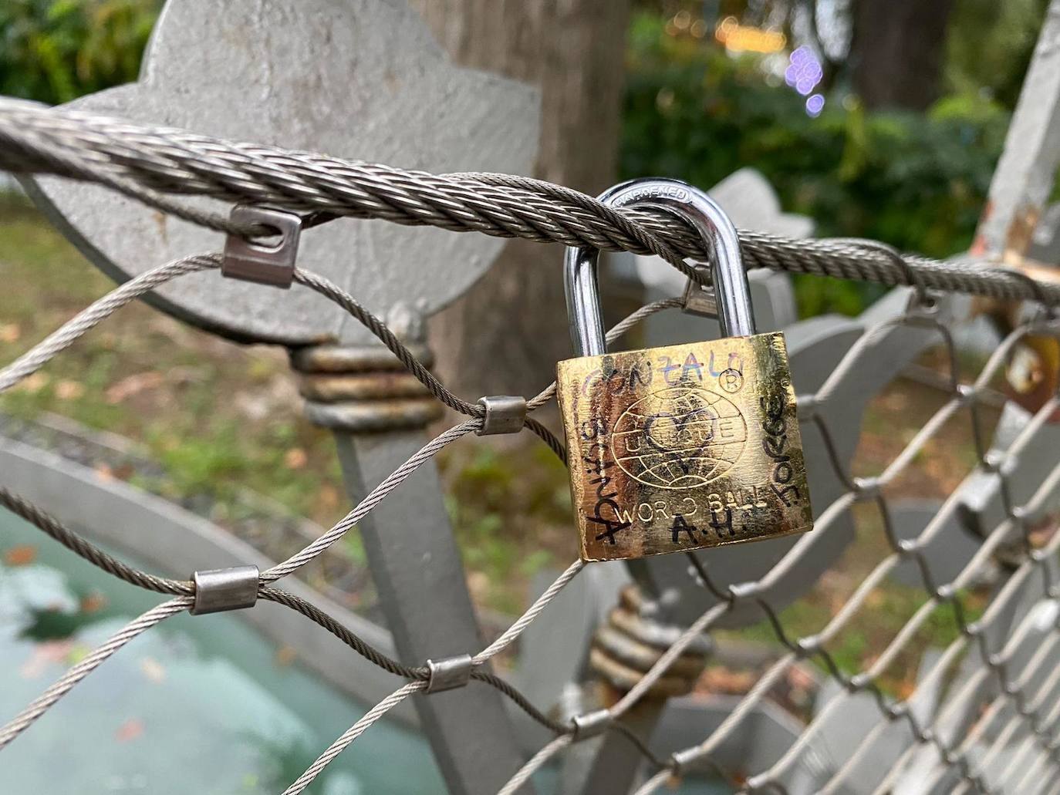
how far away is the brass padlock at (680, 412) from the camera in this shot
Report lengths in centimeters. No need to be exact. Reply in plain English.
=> Seen from the camera, the brass padlock at (680, 412) lies at a depth of 19 centimeters.
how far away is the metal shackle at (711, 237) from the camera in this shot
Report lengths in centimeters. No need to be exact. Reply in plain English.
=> Seen from the camera, the metal shackle at (711, 237) lies at a depth of 21 centimeters.
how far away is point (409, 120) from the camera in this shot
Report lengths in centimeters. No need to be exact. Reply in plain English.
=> Seen from the camera, point (409, 120) lies at a depth of 28 centimeters.
